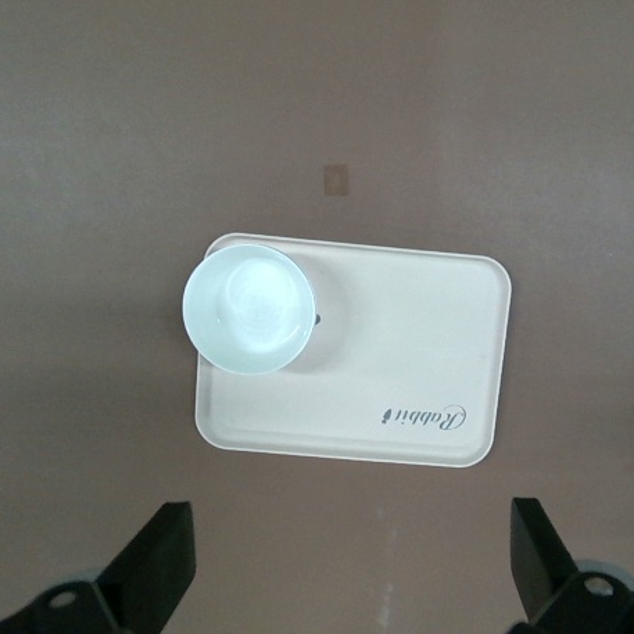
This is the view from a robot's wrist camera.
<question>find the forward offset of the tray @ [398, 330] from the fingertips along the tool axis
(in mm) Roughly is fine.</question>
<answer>I'd say 389 mm.</answer>
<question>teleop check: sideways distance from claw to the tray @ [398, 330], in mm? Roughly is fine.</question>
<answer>About 20 mm to the right.</answer>
